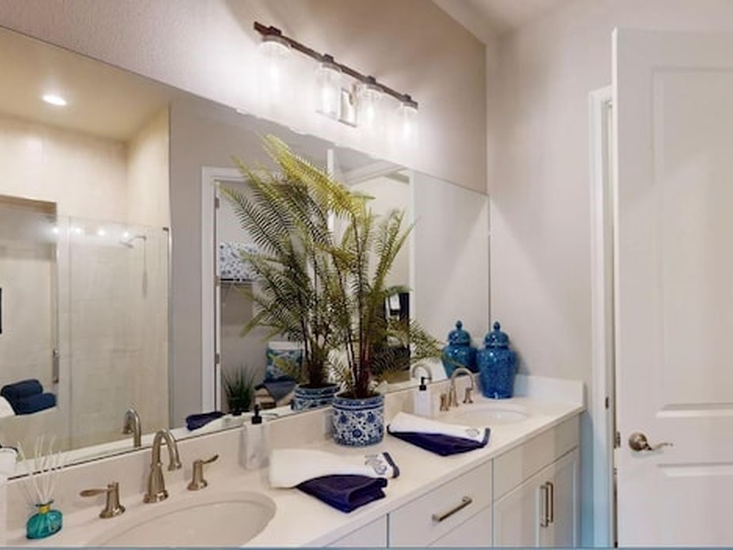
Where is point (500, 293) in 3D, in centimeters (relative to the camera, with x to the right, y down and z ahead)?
(71, 10, 226)

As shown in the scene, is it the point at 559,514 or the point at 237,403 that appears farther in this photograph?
the point at 559,514

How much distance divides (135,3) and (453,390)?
1.78m

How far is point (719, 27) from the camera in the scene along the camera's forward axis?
157cm

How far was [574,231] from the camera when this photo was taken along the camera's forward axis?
77.6 inches

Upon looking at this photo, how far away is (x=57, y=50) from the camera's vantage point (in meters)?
1.12

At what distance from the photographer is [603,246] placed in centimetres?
185

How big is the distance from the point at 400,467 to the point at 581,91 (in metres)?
1.81

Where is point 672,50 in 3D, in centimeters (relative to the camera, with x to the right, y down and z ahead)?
(99, -73, 133)

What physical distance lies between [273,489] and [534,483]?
1.02m

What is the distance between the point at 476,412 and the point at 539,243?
0.87 meters

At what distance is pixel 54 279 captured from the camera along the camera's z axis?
110cm

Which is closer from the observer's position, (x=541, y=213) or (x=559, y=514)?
(x=559, y=514)

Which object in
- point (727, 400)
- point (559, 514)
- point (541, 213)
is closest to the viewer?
point (727, 400)

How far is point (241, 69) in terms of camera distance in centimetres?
145

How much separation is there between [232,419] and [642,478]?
1279 mm

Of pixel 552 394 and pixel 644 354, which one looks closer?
pixel 644 354

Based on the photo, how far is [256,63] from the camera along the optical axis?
1485 mm

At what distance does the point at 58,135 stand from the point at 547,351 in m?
1.98

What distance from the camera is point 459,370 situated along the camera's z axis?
2.09 m

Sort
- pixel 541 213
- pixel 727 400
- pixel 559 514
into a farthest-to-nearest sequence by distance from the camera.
pixel 541 213 > pixel 559 514 > pixel 727 400

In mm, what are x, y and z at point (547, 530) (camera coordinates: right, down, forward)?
(718, 1008, 1676)

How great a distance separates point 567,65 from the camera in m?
2.02
